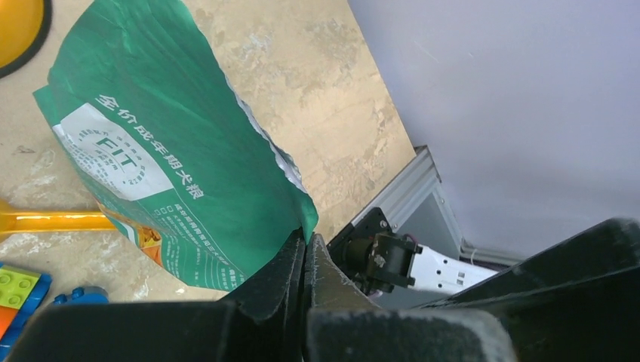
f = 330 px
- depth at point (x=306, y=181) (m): 0.555
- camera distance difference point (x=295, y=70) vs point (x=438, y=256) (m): 0.078
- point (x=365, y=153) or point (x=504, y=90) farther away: point (x=365, y=153)
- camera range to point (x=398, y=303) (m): 0.664
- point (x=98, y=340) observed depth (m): 0.031
